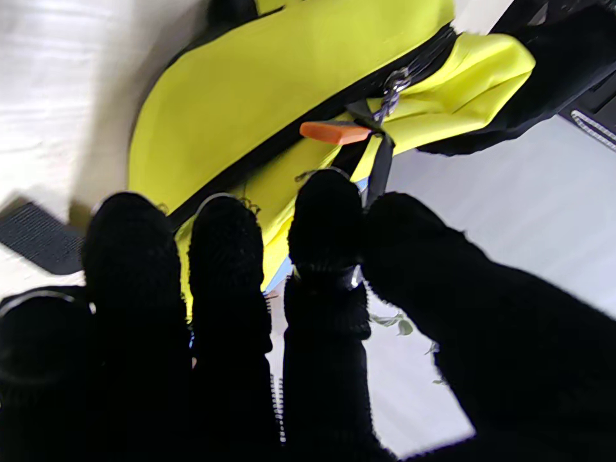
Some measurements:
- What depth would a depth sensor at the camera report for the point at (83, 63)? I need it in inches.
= 4.6
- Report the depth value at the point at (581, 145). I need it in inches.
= 38.9
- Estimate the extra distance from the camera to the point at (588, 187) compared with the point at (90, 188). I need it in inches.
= 33.7
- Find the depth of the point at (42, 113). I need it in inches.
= 4.5
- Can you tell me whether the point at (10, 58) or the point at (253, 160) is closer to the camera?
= point at (10, 58)
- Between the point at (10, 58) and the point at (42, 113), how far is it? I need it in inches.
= 0.9
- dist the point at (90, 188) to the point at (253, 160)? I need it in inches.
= 3.3
